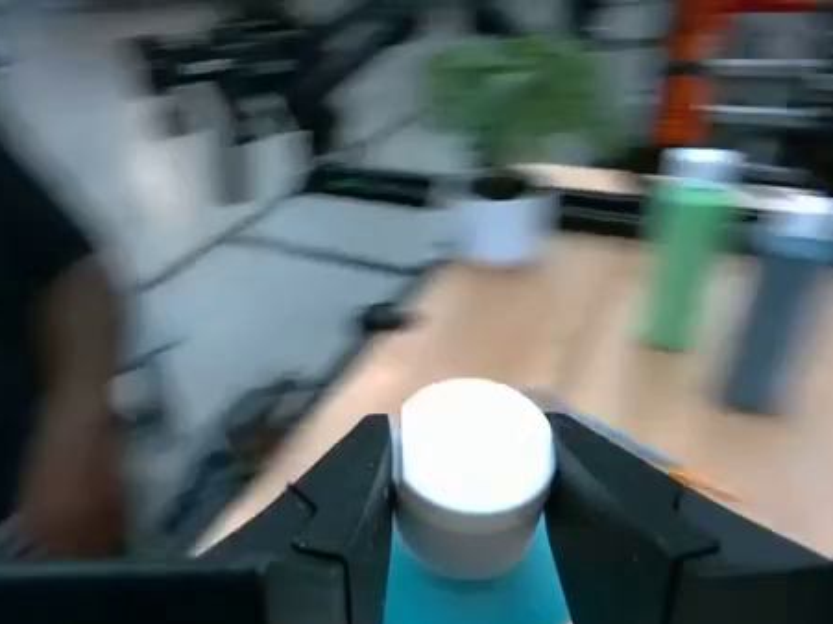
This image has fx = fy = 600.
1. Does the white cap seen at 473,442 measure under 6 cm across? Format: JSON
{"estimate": true}
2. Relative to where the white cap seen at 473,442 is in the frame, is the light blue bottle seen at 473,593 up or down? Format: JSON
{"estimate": "down"}
